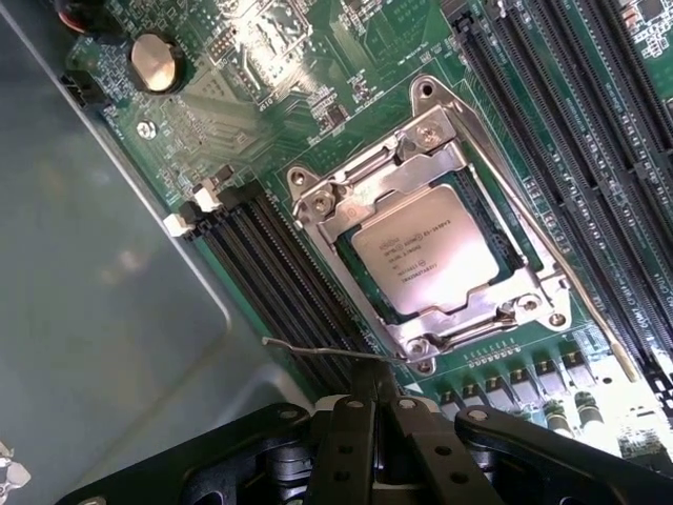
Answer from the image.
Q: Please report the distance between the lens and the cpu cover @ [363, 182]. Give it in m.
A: around 0.146 m
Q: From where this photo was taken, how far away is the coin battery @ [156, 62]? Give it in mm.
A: around 154 mm
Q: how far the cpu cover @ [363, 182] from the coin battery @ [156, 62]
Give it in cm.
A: around 9.1 cm
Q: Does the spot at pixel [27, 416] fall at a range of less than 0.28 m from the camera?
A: yes
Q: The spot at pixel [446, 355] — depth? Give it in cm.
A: around 17.0 cm
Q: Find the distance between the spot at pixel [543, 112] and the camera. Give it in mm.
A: around 124 mm
